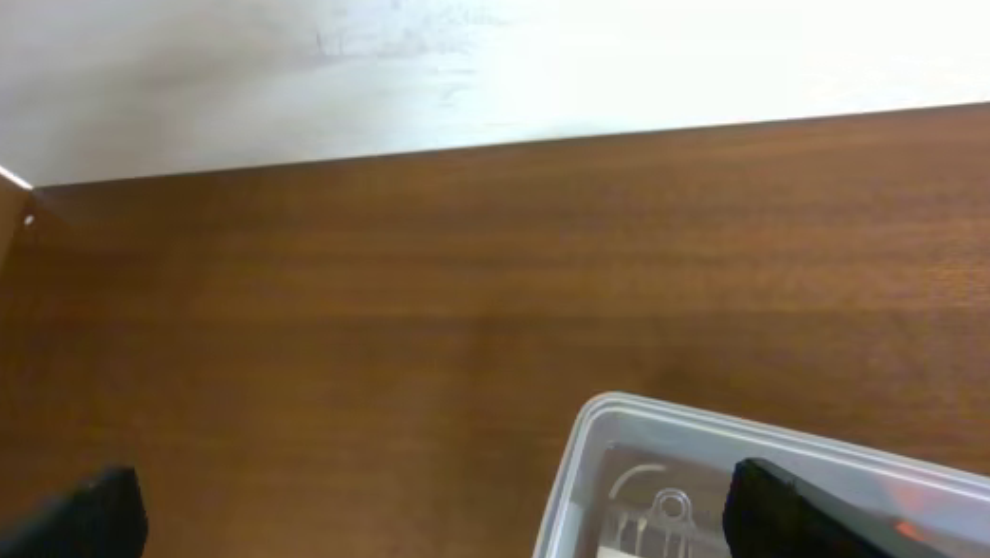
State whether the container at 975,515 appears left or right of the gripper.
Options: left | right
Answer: right
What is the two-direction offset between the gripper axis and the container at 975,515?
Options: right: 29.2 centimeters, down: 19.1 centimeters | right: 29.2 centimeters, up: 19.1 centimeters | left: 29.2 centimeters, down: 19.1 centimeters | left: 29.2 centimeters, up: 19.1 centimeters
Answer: right: 29.2 centimeters, down: 19.1 centimeters
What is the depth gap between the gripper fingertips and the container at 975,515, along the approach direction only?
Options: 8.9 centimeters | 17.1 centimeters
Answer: 17.1 centimeters
